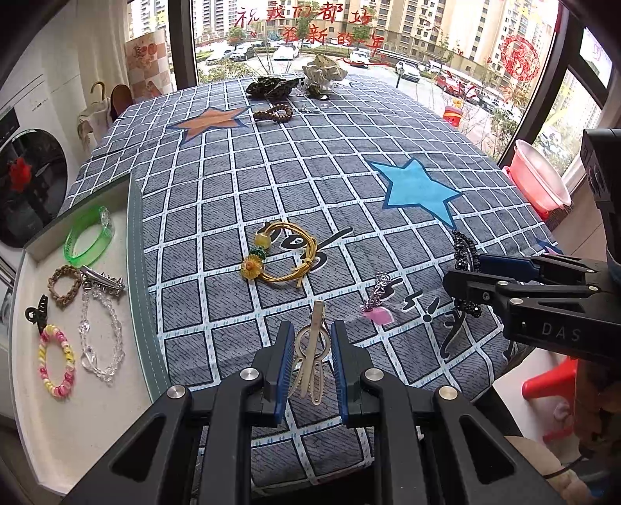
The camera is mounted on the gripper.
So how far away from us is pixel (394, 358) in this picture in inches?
5.8 inches

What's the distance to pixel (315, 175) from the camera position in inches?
10.0 inches

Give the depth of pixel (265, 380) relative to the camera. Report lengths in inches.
2.9 inches

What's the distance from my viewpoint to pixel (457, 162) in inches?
12.6 inches

